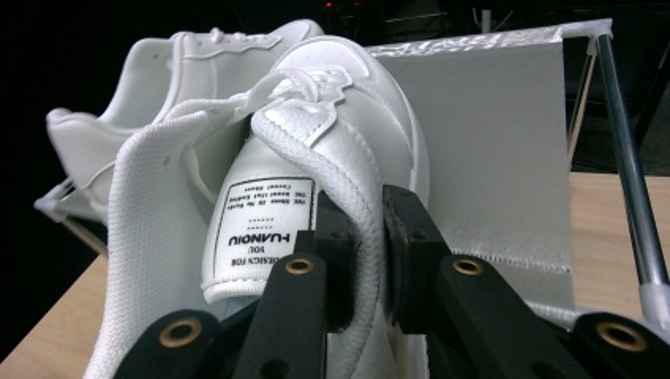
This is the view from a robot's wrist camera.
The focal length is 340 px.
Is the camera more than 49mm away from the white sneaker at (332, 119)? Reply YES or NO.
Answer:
YES
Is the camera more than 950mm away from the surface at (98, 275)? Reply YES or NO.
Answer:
NO
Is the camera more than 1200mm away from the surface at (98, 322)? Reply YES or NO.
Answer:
NO
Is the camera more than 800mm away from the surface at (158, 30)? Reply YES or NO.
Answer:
YES
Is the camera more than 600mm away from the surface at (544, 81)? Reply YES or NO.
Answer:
NO
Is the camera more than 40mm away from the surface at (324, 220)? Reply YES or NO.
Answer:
YES
